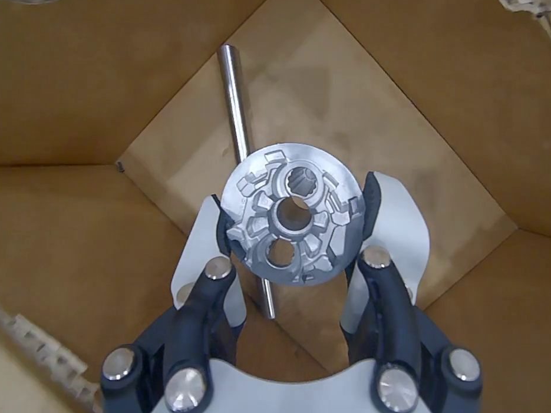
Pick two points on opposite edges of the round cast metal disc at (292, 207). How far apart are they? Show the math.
Real size ~ 5.7 cm
Endpoints: (292, 143), (292, 286)
Size in the image = 286 - 143 = 143 px
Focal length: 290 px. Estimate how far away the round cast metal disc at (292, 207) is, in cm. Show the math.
Depth = focal length * real size / size in the image = 290 * 5.7 / 143 = 11.6 cm
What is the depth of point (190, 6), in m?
0.16
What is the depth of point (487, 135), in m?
0.18
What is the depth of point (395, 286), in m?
0.08
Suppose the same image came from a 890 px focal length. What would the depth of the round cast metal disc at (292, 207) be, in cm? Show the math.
Depth = focal length * real size / size in the image = 890 * 5.7 / 143 = 35.5 cm
